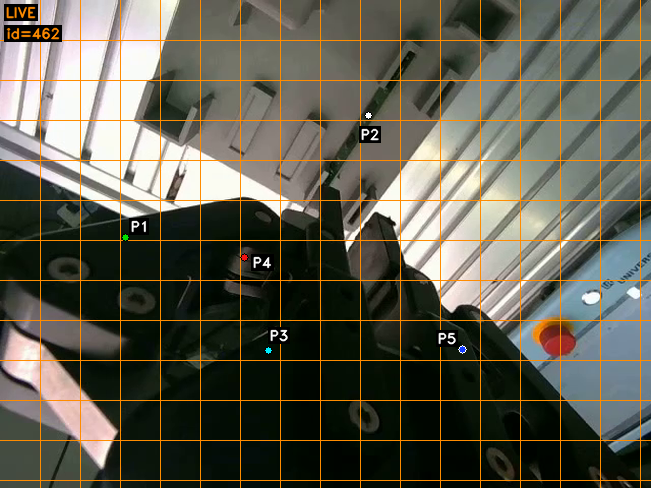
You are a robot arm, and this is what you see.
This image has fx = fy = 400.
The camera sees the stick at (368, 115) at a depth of 32 centimetres.
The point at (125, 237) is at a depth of 8 centimetres.
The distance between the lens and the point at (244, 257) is 11 centimetres.
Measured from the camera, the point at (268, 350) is 8 centimetres away.
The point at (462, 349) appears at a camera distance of 9 centimetres.
